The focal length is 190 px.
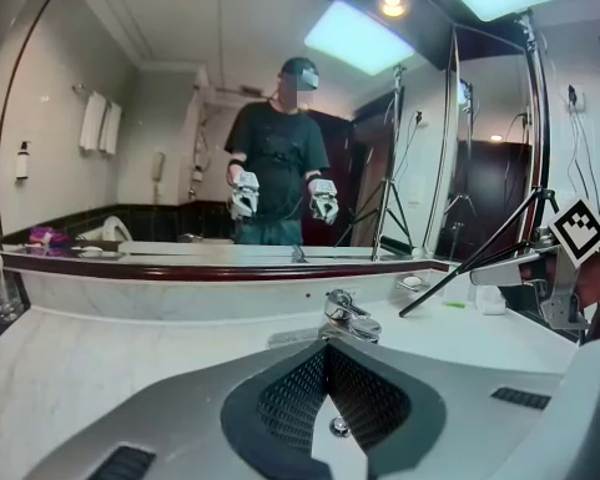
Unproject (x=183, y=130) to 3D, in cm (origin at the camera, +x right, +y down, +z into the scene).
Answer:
(-100.2, -92.2, 137.0)

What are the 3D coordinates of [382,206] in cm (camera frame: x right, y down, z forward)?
(34.2, -14.4, 73.3)

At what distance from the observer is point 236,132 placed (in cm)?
82.4

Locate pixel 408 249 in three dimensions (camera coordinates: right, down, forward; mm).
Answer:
(602, 54, 939)

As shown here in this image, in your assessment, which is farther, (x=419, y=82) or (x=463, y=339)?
(x=419, y=82)

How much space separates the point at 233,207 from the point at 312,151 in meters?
0.521

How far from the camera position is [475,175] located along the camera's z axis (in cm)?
64.3

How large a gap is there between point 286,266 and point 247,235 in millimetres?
573

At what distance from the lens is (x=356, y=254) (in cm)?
99.0

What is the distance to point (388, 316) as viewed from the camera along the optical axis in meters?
0.459

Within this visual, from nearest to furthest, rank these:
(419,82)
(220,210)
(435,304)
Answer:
(435,304)
(419,82)
(220,210)

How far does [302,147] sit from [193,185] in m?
1.522

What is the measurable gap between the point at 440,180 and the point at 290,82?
90.9cm

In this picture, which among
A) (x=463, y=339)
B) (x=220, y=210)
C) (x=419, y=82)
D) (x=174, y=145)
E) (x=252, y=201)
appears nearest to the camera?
(x=463, y=339)

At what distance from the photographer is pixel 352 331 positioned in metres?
0.305

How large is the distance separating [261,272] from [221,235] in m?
1.964

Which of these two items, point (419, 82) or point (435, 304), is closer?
point (435, 304)

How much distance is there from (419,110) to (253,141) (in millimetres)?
1002

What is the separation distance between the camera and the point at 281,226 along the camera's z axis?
3.183ft

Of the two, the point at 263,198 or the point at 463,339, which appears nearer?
the point at 463,339

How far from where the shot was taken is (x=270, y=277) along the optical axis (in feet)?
1.292

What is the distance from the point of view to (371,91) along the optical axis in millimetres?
1377

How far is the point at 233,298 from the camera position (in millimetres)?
384
